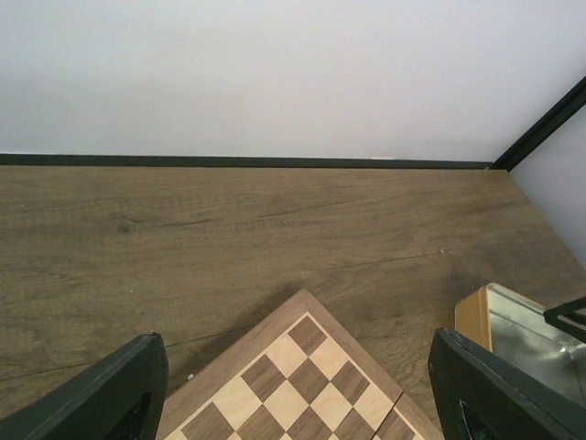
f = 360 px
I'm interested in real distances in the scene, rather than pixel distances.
**Question:** Distance between the spot at pixel x=536, y=161 and the spot at pixel x=84, y=406 please
Roughly is fine.
**Answer:** About 890 mm

**Question:** Camera-to-spot at pixel x=143, y=249 range? Roughly is fine.
**Answer:** About 381 mm

**Question:** What is the distance between the camera and the spot at pixel x=356, y=75? Roughly is fine.
**Answer:** About 480 mm

**Question:** Find the depth of the spot at pixel x=34, y=323. Roughly is fine.
**Answer:** About 307 mm

**Question:** What's the depth to the spot at pixel x=351, y=383? Roughly is fine.
**Answer:** About 342 mm

**Question:** Estimate the camera's range to the spot at pixel x=160, y=76. Roughly is fine.
**Answer:** About 395 mm

**Question:** Which is the more distant of the spot at pixel x=536, y=161 and the spot at pixel x=84, y=406?
**Answer:** The spot at pixel x=536, y=161

